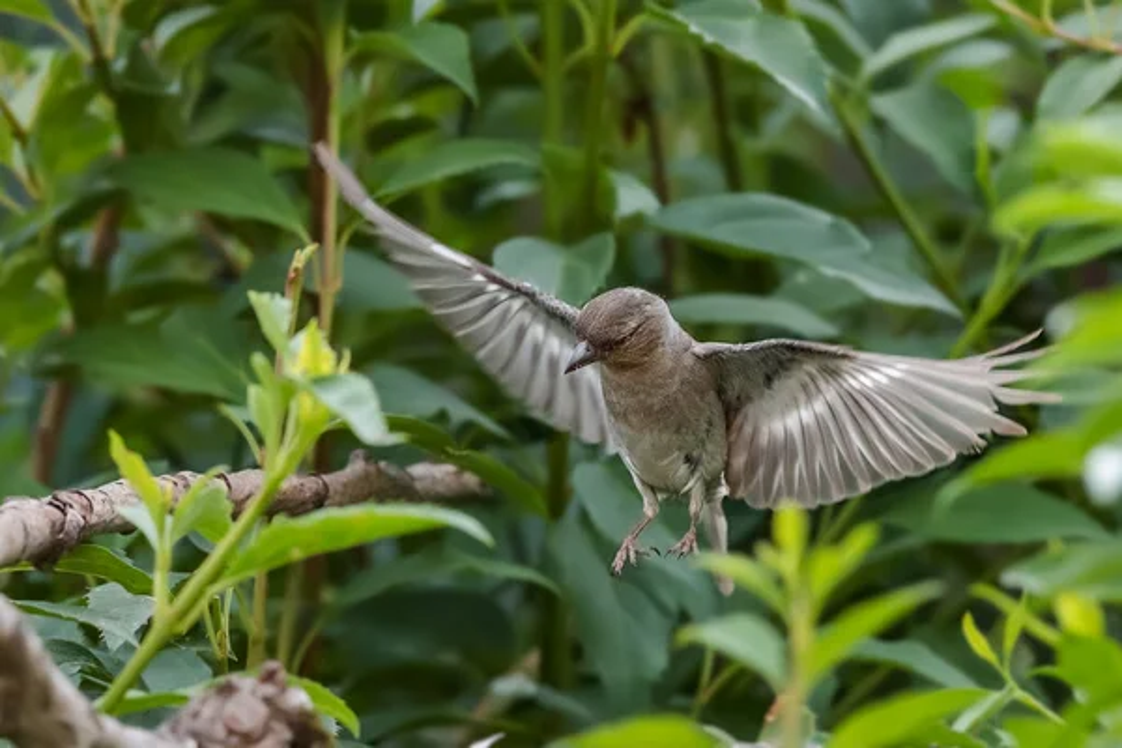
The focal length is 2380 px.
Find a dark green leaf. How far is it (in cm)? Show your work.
Location: (793, 242)
Edge pixels: (659, 212), (954, 309)
Apparent span = sqrt((954 - 659)**2 + (309 - 212)**2) = 311 px
Physical span ~ 11.0 cm
Depth = focal length * physical span / apparent span = 2380 * 11.0 / 311 = 84.2 cm
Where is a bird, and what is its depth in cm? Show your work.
Location: (707, 389)
Edge pixels: (326, 171), (1021, 434)
Apparent span = sqrt((1021 - 326)**2 + (434 - 171)**2) = 743 px
Physical span ~ 25.5 cm
Depth = focal length * physical span / apparent span = 2380 * 25.5 / 743 = 81.7 cm
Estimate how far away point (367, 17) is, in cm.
90.7
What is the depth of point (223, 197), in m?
0.830
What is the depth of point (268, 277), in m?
0.851
